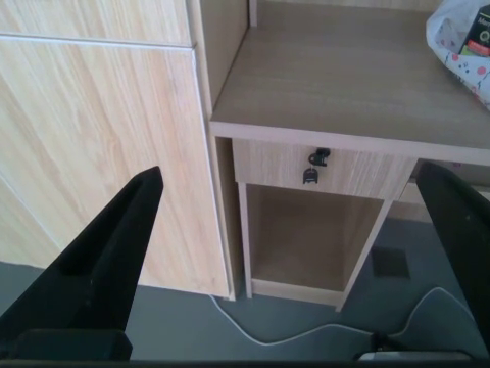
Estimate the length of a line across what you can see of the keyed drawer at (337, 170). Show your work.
Actual size ≈ 28.9 cm
Edges: (234, 159), (407, 179)
Apparent size = sqrt((407 - 234)^2 + (179 - 159)^2) = 174 px
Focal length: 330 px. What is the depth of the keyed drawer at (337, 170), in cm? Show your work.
Distance from the camera = focal length * actual size / apparent size = 330 * 28.9 / 174 = 54.8 cm
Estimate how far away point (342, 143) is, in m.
0.486
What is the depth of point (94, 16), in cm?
39.7
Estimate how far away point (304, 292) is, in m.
0.975
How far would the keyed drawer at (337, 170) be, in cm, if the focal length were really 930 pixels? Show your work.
Distance from the camera = focal length * actual size / apparent size = 930 * 28.9 / 174 = 154.5 cm
